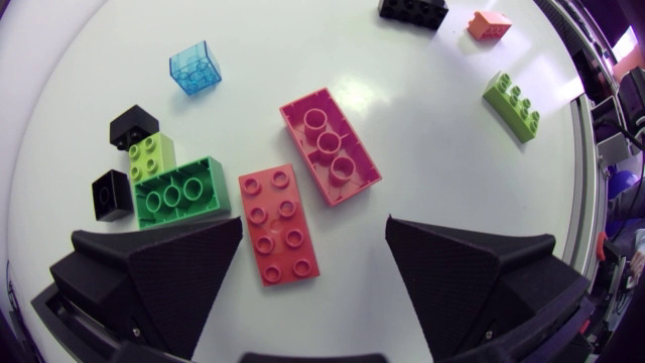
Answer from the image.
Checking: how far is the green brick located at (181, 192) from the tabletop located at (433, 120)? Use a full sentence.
The estimated distance from the tabletop located at (433, 120) to the green brick located at (181, 192) is 17.7cm.

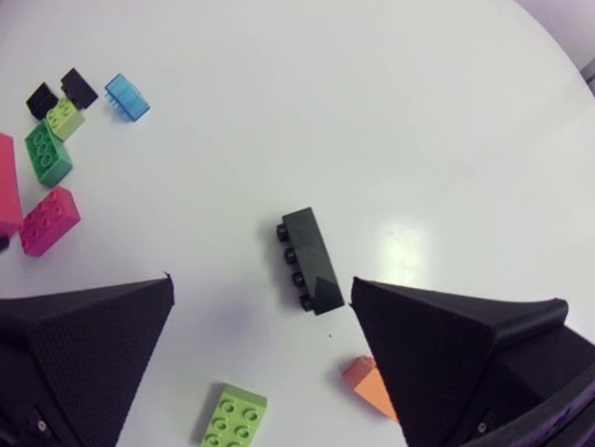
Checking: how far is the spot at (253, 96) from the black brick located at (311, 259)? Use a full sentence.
The estimated distance from the black brick located at (311, 259) to the spot at (253, 96) is 14.3cm.

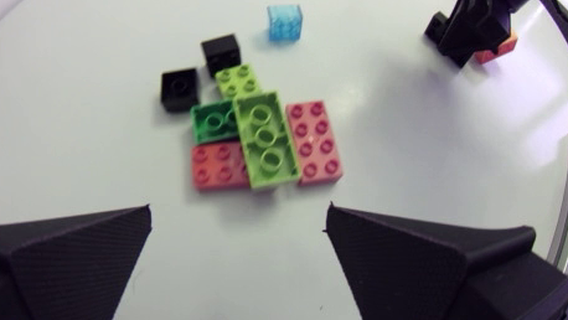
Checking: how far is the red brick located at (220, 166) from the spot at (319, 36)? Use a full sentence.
The estimated distance from the spot at (319, 36) to the red brick located at (220, 166) is 17.0cm.

